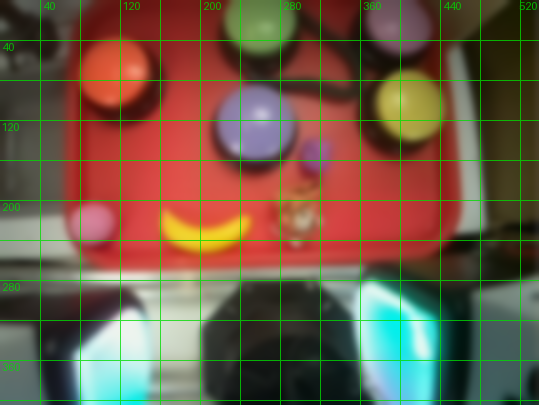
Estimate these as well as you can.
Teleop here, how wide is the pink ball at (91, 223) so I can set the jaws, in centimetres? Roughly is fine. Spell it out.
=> four centimetres
